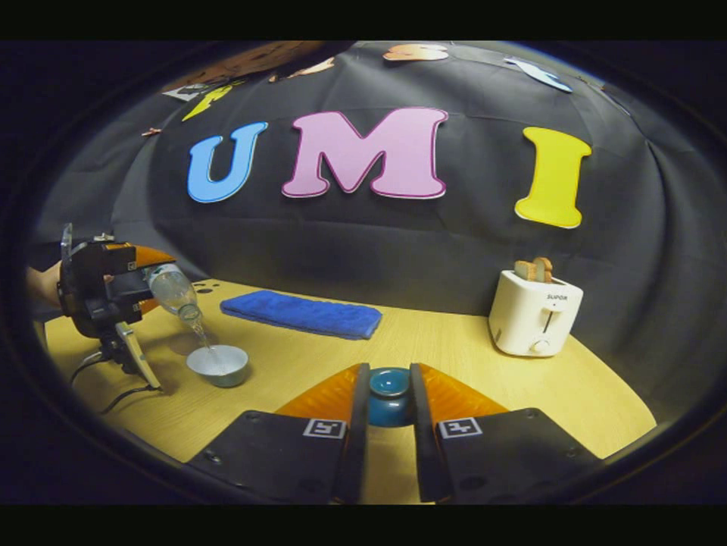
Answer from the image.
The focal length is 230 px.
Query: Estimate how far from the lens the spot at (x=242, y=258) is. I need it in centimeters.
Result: around 62.0cm
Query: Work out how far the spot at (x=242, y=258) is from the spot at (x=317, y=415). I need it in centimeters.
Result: around 65.7cm
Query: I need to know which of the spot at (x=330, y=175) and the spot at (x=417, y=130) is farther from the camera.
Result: the spot at (x=330, y=175)
